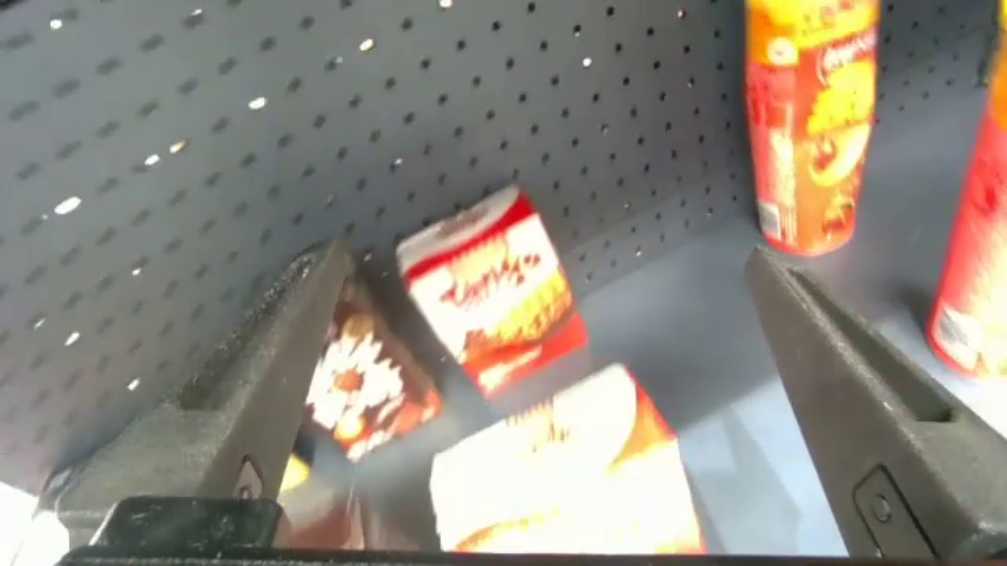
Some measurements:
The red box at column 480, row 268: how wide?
10.0 cm
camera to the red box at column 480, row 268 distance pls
34.9 cm
